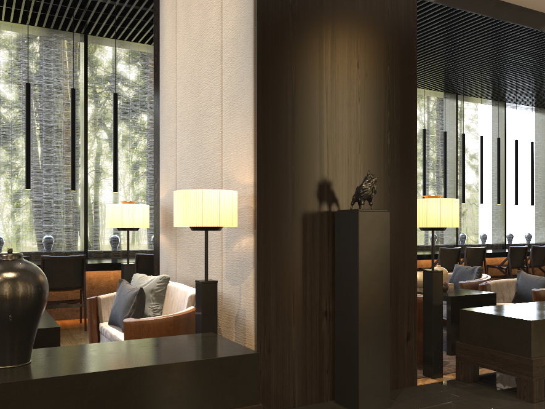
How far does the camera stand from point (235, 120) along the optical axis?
3.57 meters

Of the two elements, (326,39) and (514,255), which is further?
(514,255)

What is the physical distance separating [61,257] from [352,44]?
385cm

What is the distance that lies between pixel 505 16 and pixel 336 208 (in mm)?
5517

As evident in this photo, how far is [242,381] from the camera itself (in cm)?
245

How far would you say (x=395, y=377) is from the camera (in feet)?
12.1

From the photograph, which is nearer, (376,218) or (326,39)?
(376,218)

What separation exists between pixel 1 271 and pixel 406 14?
307 cm

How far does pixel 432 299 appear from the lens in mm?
3984

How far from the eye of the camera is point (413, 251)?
12.5 ft

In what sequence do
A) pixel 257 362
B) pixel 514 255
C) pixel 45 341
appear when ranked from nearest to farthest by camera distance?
pixel 257 362 < pixel 45 341 < pixel 514 255

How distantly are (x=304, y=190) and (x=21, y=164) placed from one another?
556 centimetres

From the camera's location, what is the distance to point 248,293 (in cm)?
335

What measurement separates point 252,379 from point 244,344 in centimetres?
91

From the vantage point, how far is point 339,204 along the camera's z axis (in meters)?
3.51

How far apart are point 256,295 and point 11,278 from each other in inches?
56.2

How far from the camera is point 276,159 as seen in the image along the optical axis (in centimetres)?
330

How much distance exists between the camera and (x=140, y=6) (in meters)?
7.03

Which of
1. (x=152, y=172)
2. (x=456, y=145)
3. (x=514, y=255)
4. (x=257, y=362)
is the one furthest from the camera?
(x=456, y=145)

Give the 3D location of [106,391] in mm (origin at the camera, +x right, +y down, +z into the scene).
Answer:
(-674, 757, 2161)

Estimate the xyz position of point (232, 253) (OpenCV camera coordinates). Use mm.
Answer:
(-266, 325, 3575)

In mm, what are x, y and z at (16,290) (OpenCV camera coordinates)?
(-1032, 347, 2166)

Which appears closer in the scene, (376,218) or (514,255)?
(376,218)
